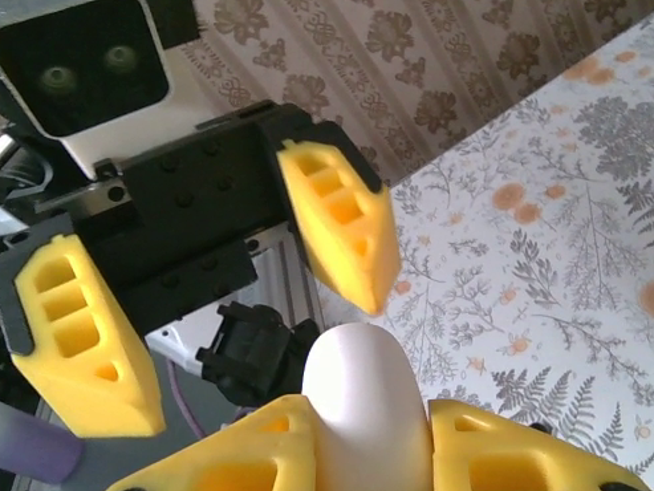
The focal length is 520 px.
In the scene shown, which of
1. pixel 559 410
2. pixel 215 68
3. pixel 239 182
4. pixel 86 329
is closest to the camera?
pixel 86 329

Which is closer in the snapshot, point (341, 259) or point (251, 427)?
point (251, 427)

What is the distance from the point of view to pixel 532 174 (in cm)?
59.1

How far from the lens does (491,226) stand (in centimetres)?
58.2

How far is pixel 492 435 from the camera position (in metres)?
0.075

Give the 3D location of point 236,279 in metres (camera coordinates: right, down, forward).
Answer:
(-0.033, 0.012, 0.197)

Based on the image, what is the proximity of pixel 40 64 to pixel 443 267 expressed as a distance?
49.9cm

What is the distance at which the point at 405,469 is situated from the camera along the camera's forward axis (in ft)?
0.250

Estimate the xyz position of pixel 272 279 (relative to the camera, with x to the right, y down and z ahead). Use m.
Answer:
(-0.079, 0.049, 0.776)

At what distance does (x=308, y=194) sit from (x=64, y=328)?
79 millimetres

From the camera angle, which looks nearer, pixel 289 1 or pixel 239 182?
pixel 239 182

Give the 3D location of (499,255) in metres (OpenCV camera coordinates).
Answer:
(0.187, 0.011, 0.551)

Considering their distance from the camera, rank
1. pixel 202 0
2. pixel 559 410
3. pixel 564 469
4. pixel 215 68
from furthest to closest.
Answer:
1. pixel 215 68
2. pixel 202 0
3. pixel 559 410
4. pixel 564 469

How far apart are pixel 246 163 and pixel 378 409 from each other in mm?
129

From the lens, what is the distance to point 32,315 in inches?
5.75

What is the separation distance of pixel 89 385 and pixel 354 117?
25.73 inches

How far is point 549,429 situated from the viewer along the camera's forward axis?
41.4cm

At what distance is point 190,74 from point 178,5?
31 mm

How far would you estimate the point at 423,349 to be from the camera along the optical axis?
53.9 cm

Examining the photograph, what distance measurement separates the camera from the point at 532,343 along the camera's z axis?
0.469 m

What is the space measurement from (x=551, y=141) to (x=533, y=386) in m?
0.311

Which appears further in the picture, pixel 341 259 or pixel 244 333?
pixel 244 333

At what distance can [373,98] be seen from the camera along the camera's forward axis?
2.395 ft
